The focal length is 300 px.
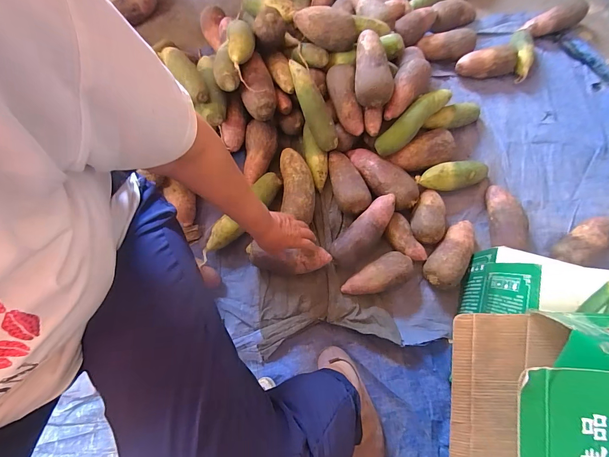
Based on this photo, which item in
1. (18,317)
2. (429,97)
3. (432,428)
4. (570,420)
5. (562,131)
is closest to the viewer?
(18,317)

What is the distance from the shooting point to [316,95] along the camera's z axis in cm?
66.0

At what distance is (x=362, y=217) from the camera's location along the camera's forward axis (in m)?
0.66

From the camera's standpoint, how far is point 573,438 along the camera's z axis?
26.1cm

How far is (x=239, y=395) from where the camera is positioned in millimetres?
247

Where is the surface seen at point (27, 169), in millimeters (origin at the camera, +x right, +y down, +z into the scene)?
(-139, -30, 150)

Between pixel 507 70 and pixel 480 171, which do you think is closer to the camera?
pixel 480 171

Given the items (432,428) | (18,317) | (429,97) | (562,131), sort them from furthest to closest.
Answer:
(562,131), (429,97), (432,428), (18,317)

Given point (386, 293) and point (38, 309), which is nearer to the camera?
point (38, 309)

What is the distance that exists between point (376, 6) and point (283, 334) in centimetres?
82.1

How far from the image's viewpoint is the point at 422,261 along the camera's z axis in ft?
2.21

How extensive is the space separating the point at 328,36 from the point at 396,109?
0.710 feet

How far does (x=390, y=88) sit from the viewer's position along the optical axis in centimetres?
61.1

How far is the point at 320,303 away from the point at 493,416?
0.35 meters

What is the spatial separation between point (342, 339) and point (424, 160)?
0.45m

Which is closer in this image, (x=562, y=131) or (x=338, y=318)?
(x=338, y=318)

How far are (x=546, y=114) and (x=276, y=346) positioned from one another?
0.89 meters

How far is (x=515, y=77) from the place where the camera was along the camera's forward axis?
80.6 cm

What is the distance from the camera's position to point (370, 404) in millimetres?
581

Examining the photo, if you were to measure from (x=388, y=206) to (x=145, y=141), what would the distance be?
0.52 meters

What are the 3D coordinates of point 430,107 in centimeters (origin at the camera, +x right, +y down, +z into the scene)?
(28.3, -27.1, 67.2)

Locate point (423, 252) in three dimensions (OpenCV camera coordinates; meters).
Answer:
(0.265, 0.052, 0.665)

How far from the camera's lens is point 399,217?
679 mm
